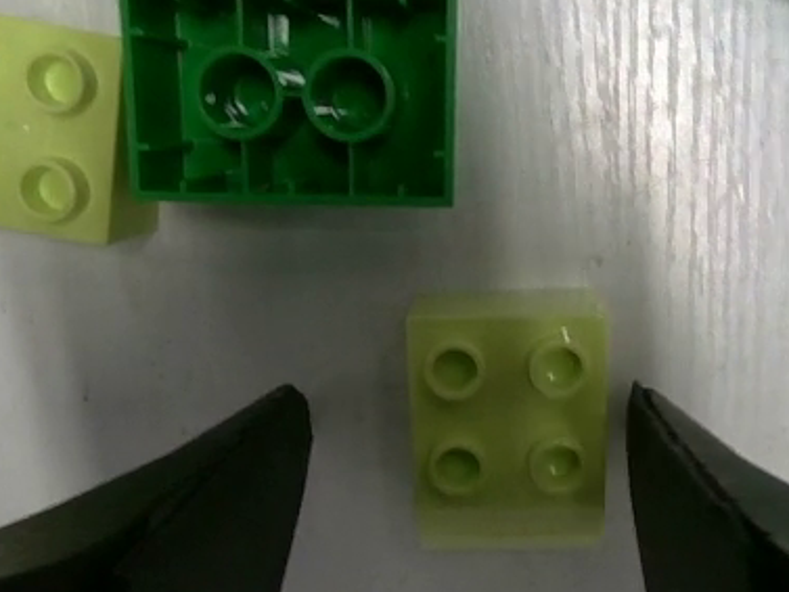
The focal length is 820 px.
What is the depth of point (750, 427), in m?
0.15
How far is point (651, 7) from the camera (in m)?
0.14
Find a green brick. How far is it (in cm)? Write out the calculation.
Location: (275, 90)
Opposite edges: (126, 87), (453, 94)
Size in pixels = sqrt((453 - 126)^2 + (94 - 87)^2) = 327 px
Real size: about 4.6 cm
Distance = focal length * real size / size in pixels = 820 * 4.6 / 327 = 11.5 cm
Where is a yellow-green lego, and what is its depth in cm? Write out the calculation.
Location: (13, 132)
Opposite edges: (12, 228), (48, 26)
Size in pixels = sqrt((48 - 12)^2 + (228 - 26)^2) = 205 px
Real size: about 3.1 cm
Distance = focal length * real size / size in pixels = 820 * 3.1 / 205 = 12.4 cm
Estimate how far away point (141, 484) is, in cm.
9.7
